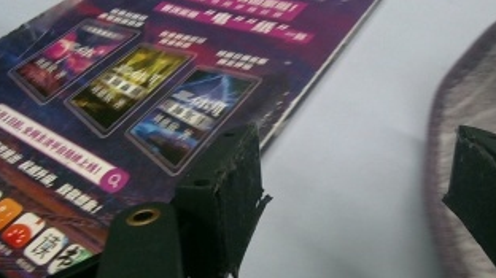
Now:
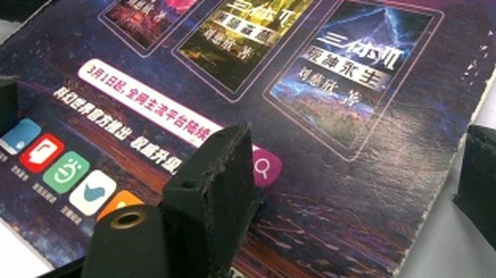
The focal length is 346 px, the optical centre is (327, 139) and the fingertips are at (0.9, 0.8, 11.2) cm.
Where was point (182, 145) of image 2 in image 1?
[58, 166]
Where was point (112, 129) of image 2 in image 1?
[5, 156]
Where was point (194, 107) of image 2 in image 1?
[74, 140]
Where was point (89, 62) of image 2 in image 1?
out of view
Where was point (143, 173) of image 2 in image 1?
[25, 186]
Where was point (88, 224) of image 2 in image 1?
out of view
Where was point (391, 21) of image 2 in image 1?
[225, 84]
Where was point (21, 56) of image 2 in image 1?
out of view
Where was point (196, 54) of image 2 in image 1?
[83, 103]
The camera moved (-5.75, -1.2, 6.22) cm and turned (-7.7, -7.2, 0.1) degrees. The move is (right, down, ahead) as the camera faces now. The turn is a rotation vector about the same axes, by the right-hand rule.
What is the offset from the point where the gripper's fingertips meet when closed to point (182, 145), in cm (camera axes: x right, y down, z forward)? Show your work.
In image 1: (58, 166)
Lens distortion: small
Corrected for the turn = (58, 166) rotated by (7.7, 7.2, -0.1) degrees = (122, 119)
Parallax in x = 122 - 182 = -60 px
Pixels from centre = 122 - 327 = -205 px
Depth = (focal length × move right - pixels from centre × move ahead) / parallax = (346 × (-5.75) - (-205) × 6.22) / (-60) = (-1989.5 - (-1275.1)) / (-60) = -714.4 / (-60) = 11.9 cm
Right of the camera = (x - centre x) × depth / focal length = (182 - 327) × 11.9 / 346 = -5.0 cm
Down from the camera = (y - centre y) × depth / focal length = (145 - 139) × 11.9 / 346 = 0.2 cm
From the fingertips = (right, down, depth) - fingertips = (-5.0, 0.2, 11.9) - (0.9, 0.8, 11.2) = (-5.9, -0.6, 0.7) cm
Between the fingers? no
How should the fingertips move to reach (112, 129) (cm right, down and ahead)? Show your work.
In image 1: (5, 156)
Lens distortion: small
Corrected for the turn = (5, 156) rotated by (7.7, 7.2, -0.1) degrees = (77, 110)
Parallax in x = 77 - 112 = -35 px
Pixels from centre = 77 - 327 = -250 px
Depth = (focal length × move right - pixels from centre × move ahead) / parallax = (346 × (-5.75) - (-250) × 6.22) / (-35) = (-1989.5 - (-1555)) / (-35) = -434.5 / (-35) = 12.4 cm
Right of the camera = (x - centre x) × depth / focal length = (112 - 327) × 12.4 / 346 = -7.7 cm
Down from the camera = (y - centre y) × depth / focal length = (129 - 139) × 12.4 / 346 = -0.4 cm
From the fingertips = (right, down, depth) - fingertips = (-7.7, -0.4, 12.4) - (0.9, 0.8, 11.2) = (-8.6, -1.2, 1.2) cm
Between the fingers? no
